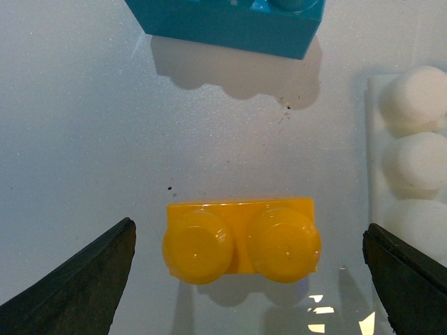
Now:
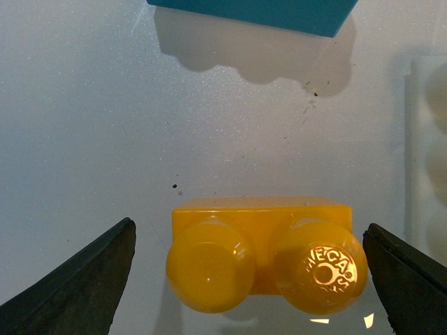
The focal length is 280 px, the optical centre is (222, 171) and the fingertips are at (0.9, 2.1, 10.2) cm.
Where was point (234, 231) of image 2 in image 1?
[217, 219]
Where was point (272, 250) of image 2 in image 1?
[247, 234]
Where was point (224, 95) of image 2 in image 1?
[211, 109]
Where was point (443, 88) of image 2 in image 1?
[394, 101]
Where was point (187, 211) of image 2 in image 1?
[179, 206]
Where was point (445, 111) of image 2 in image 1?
[395, 120]
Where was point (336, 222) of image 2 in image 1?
[300, 212]
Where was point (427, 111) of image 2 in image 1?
[381, 120]
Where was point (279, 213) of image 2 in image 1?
[255, 206]
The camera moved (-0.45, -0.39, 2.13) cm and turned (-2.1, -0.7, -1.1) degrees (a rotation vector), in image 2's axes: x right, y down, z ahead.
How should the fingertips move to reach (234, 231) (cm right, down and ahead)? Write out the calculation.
Match in image 1: (217, 219)
Lens distortion: small
With the camera's turn undone = (217, 219) rotated by (2.1, 0.7, 1.1) degrees = (220, 208)
Disparity in y = 208 - 231 = -23 px
Pixels from centre = 208 - 171 = 37 px
Depth = (focal length × move down - pixels from centre × move ahead) / disparity = (280 × (-0.39) - 37 × 2.13) / (-23) = (-109.2 - 78.81) / (-23) = -188.01 / (-23) = 8.2 cm
Right of the camera = (x - centre x) × depth / focal length = (234 - 222) × 8.2 / 280 = 0.4 cm
Down from the camera = (y - centre y) × depth / focal length = (231 - 171) × 8.2 / 280 = 1.8 cm
Offset = (right, down, depth) - fingertips = (0.4, 1.8, 8.2) - (0.9, 2.1, 10.2) = (-0.5, -0.3, -2.0) cm
Between the fingers? maybe
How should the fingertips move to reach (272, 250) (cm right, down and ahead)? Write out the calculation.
Match in image 1: (247, 234)
Lens distortion: small
With the camera's turn undone = (247, 234) rotated by (2.1, 0.7, 1.1) degrees = (249, 224)
Disparity in y = 224 - 250 = -26 px
Pixels from centre = 224 - 171 = 53 px
Depth = (focal length × move down - pixels from centre × move ahead) / disparity = (280 × (-0.39) - 53 × 2.13) / (-26) = (-109.2 - 112.89) / (-26) = -222.09 / (-26) = 8.5 cm
Right of the camera = (x - centre x) × depth / focal length = (272 - 222) × 8.5 / 280 = 1.5 cm
Down from the camera = (y - centre y) × depth / focal length = (250 - 171) × 8.5 / 280 = 2.4 cm
Offset = (right, down, depth) - fingertips = (1.5, 2.4, 8.5) - (0.9, 2.1, 10.2) = (0.6, 0.3, -1.7) cm
Between the fingers? yes
